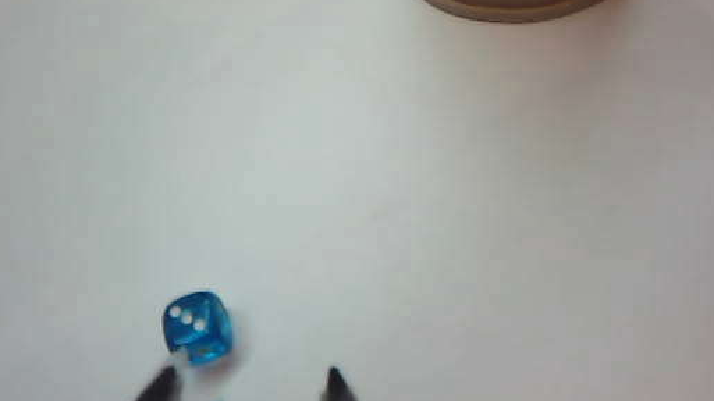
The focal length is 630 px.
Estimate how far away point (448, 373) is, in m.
0.126
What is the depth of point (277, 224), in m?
0.154
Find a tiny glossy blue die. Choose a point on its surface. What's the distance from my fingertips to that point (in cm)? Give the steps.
Where the fingertips would meet: at (249, 392), depth ~ 9.5 cm
Tiny glossy blue die: at (198, 327), depth ~ 12.9 cm
Forward = object depth - fingertip depth = 12.9 - 9.5 = 3.4 cm
Right of the fingertips ~ -1.4 cm
Down from the fingertips ~ 0.1 cm
Total distance = sqrt(forward**2 + right**2 + down**2) = sqrt(3.4**2 + (-1.4)**2 + 0.1**2) = 3.7 cm
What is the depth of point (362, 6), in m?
0.190
